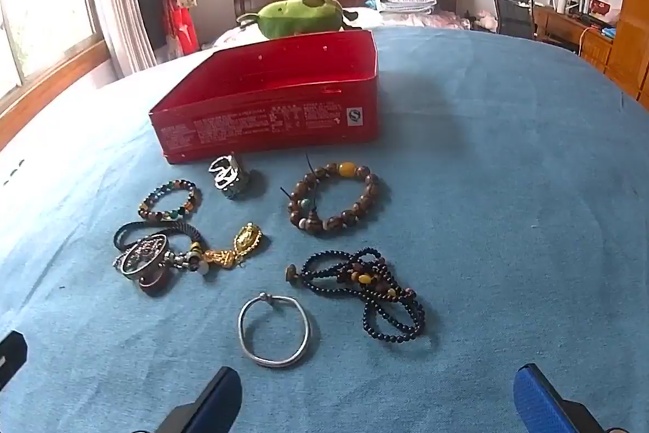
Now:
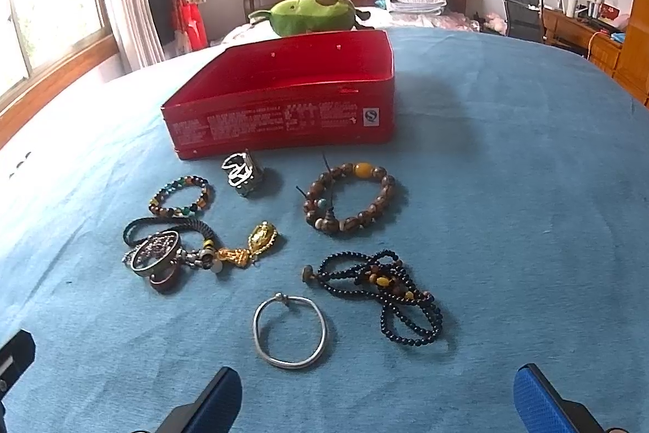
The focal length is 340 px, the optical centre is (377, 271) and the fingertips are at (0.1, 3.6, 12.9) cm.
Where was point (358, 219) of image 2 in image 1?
[341, 218]
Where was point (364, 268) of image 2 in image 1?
[346, 266]
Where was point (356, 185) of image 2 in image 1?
[340, 185]
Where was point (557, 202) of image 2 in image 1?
[546, 196]
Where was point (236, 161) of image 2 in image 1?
[222, 164]
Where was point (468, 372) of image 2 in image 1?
[452, 368]
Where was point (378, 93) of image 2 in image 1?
[362, 93]
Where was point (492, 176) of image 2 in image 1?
[480, 172]
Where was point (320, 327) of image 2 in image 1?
[304, 326]
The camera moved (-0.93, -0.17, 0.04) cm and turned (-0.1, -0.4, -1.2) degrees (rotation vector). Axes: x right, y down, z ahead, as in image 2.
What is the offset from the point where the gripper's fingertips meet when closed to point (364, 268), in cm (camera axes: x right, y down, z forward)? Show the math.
In image 1: (346, 266)
Lens distortion: too large to triangulate
Depth by eye ≈ 22.2 cm
Right of the camera = (x - centre x) · depth / focal length = (364 - 377) · 22.2 / 340 = -0.8 cm
Down from the camera = (y - centre y) · depth / focal length = (268 - 271) · 22.2 / 340 = -0.2 cm
Offset = (right, down, depth) - fingertips = (-0.8, -0.2, 22.2) - (0.1, 3.6, 12.9) = (-0.9, -3.8, 9.3) cm
If I closed now, would that point be between the fingertips? no
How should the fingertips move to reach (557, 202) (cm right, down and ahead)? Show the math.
In image 1: (546, 196)
Lens distortion: too large to triangulate
Depth by eye ≈ 27.9 cm
Right of the camera ≈ 16.7 cm
Down from the camera ≈ -6.4 cm
Offset = (right, down, depth) - fingertips = (16.7, -6.4, 27.9) - (0.1, 3.6, 12.9) = (16.6, -10.0, 15.0) cm
If I closed now, would that point be between the fingertips? no
